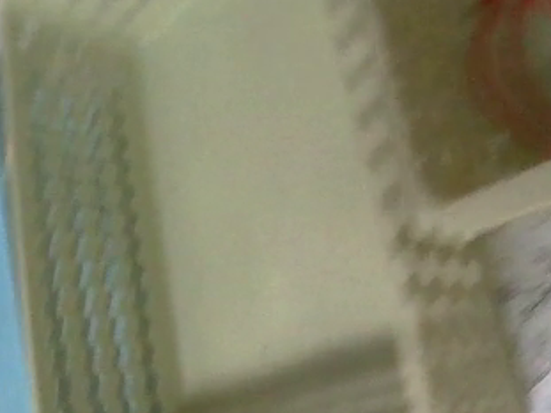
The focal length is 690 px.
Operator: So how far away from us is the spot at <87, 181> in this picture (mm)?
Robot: 388 mm
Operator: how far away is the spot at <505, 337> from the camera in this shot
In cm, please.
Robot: 24.9 cm
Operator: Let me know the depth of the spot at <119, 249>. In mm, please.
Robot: 384 mm
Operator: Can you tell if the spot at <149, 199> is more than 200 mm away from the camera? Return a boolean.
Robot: true
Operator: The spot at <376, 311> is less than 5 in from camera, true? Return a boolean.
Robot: false
